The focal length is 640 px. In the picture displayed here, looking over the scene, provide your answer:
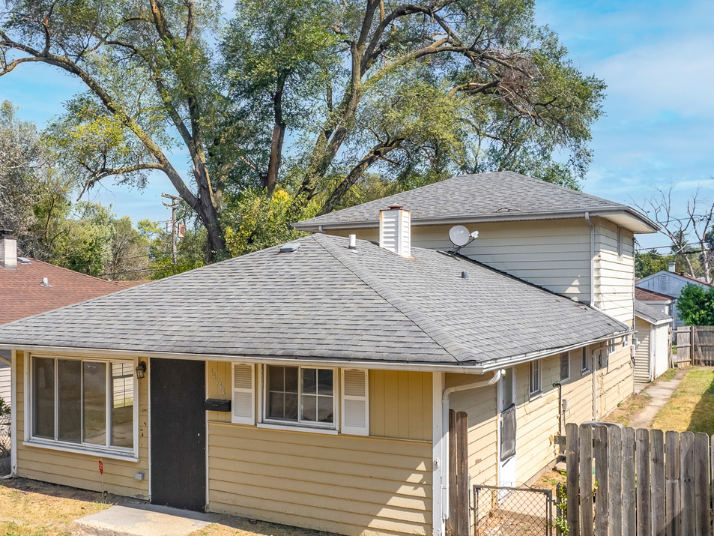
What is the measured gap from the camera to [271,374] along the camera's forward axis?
8.60 m

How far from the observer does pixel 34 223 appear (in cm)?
2986

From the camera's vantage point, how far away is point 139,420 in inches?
372

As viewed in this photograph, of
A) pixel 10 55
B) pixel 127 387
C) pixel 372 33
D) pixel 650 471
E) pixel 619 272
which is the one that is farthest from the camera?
pixel 372 33

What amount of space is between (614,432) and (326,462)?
3.42m

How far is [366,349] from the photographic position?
25.0 feet

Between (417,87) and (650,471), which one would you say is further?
(417,87)

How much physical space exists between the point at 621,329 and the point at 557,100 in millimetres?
15209

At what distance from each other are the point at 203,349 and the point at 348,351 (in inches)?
81.0

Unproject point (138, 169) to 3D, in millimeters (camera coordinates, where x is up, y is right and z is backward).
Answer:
(3969, -8889, -25305)

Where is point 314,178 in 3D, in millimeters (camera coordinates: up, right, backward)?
(3568, -1760, -25531)

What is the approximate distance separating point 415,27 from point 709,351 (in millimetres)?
19753

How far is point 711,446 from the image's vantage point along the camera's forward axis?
6417 mm

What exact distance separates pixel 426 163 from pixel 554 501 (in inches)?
871

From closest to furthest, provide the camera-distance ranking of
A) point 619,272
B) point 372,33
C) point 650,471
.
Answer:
point 650,471
point 619,272
point 372,33

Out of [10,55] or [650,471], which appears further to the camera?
[10,55]

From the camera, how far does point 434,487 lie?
756cm

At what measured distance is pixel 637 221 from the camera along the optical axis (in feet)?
56.1

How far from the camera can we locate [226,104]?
25.8m

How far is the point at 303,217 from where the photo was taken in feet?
77.5

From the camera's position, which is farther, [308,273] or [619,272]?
[619,272]

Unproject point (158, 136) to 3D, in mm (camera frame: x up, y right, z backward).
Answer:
(5349, -8099, -25492)

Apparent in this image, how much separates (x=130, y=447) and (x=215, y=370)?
6.82 ft
